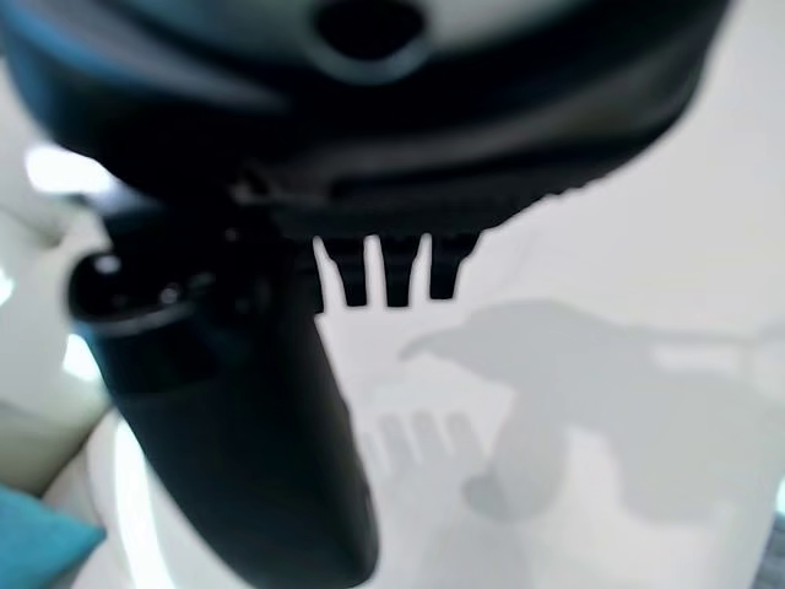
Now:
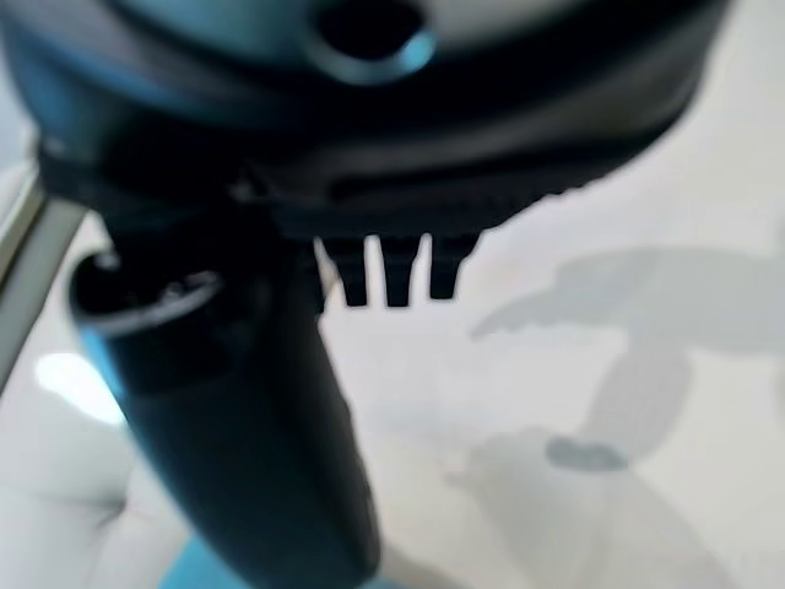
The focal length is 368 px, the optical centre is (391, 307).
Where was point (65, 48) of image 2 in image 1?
on the gripper
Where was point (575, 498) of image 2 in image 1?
[376, 449]
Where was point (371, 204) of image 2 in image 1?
on the gripper
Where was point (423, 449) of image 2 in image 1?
hidden
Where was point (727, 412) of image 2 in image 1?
[503, 405]
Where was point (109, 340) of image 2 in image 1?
on the gripper
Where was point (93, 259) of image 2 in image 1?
on the gripper
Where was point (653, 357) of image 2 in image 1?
[471, 352]
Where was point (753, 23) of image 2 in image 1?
hidden
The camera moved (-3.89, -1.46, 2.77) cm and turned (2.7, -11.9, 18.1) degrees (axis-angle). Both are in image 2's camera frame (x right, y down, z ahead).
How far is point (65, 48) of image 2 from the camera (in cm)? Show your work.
Same point in image 1: it moves with the camera, so can't triangulate
Depth by eye ≈ 4.1 cm
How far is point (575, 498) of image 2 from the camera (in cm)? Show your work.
Same point in image 1: (376, 449)
Lens distortion: small
Corrected for the turn = (376, 449) rotated by (-2.7, 11.9, -18.1) degrees = (502, 458)
Parallax in x = 502 − 575 = -73 px
Pixels from centre = 502 − 391 = 111 px
Depth = (focal length × move right − pixels from centre × move ahead) ÷ parallax = (368 × (-3.89) − 111 × 2.77) ÷ (-73) = (-1431.52 − 307.47) ÷ (-73) = -1738.99 ÷ (-73) = 23.8 cm
